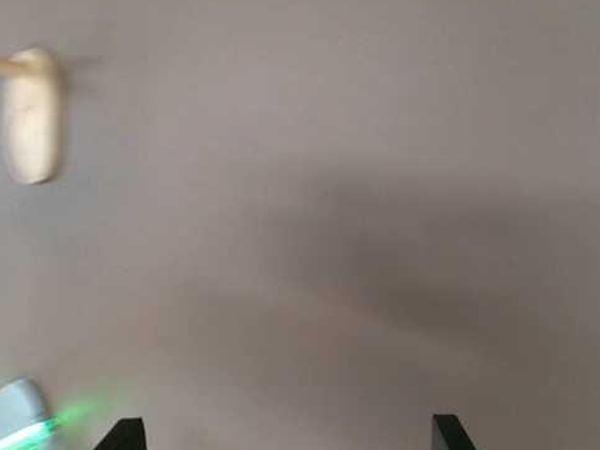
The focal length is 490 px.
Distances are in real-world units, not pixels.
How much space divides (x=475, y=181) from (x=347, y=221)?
0.453 ft

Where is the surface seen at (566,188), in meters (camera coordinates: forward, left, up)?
(0.381, -0.215, 0.029)

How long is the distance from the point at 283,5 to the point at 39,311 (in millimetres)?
754

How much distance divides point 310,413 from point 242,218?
24.6 cm

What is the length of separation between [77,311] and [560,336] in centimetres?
76.7

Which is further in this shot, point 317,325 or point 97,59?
point 97,59

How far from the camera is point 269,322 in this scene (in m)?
0.587

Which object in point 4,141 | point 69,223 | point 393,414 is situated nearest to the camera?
point 393,414

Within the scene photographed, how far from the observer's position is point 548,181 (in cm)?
38.9

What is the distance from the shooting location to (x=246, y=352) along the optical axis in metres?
0.617

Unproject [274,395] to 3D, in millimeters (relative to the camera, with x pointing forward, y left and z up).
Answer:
(595, 31, -212)

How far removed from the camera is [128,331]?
30.33 inches

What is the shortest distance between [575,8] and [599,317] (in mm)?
242

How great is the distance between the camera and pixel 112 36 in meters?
0.701

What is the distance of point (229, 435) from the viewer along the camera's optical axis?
2.152 feet

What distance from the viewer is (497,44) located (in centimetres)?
40.1

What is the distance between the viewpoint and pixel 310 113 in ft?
1.702

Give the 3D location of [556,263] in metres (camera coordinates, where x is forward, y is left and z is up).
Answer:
(0.391, -0.213, -0.032)

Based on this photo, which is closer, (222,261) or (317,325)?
(317,325)

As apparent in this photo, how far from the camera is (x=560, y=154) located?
38.1 centimetres

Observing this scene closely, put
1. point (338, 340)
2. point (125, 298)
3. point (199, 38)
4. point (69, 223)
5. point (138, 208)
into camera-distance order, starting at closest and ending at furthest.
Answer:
point (338, 340)
point (199, 38)
point (138, 208)
point (125, 298)
point (69, 223)

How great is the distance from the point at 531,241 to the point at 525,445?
7.36 inches

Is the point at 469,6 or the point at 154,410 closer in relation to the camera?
the point at 469,6
